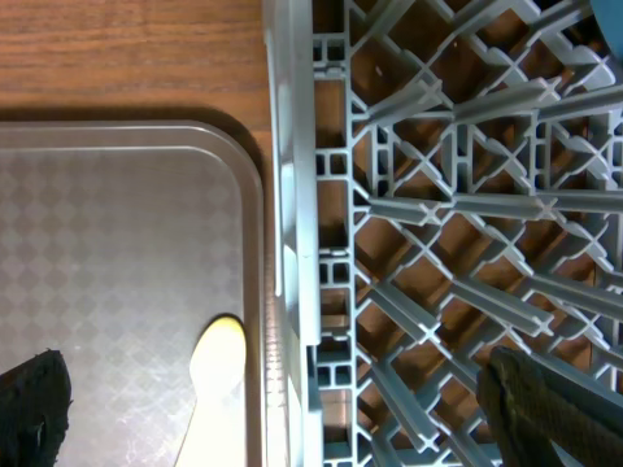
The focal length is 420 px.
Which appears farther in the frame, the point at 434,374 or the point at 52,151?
the point at 434,374

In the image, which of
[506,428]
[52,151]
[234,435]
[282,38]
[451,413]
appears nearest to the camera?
[506,428]

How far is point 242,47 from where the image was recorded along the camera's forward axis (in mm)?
257

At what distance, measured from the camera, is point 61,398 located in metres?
0.089

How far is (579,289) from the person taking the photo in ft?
0.818

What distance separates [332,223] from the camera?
271 mm

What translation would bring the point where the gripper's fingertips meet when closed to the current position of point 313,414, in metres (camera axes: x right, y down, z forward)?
(0.011, 0.044, 0.090)

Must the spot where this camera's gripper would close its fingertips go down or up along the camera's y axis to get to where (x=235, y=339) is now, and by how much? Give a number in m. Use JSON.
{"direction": "down", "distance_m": 0.035}

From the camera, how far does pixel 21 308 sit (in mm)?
252

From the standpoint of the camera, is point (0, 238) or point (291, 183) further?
point (0, 238)

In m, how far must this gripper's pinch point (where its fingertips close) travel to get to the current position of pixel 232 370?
0.193

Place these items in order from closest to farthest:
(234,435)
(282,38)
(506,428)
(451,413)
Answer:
(506,428)
(282,38)
(234,435)
(451,413)

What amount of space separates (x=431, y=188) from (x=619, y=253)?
0.129m

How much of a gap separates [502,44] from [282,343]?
0.235 meters

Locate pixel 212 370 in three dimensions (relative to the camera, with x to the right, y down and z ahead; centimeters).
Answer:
(-6.6, 9.0, 27.3)

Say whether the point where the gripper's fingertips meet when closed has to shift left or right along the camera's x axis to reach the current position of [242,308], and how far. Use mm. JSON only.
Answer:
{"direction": "left", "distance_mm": 36}

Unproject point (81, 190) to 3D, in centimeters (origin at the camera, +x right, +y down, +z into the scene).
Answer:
(-14.5, -2.7, 25.0)

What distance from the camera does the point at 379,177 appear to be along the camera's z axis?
263 mm

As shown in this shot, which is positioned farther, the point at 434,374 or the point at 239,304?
the point at 434,374

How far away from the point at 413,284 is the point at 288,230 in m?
0.127

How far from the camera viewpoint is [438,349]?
0.298 metres

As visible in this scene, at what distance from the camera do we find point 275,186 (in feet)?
0.782

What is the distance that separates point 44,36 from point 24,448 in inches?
9.98

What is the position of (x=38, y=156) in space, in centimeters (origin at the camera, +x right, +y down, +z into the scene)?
(-16.9, -4.8, 24.4)

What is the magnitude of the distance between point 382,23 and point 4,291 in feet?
0.926

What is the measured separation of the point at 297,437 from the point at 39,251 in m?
0.193

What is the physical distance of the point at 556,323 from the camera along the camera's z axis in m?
0.303
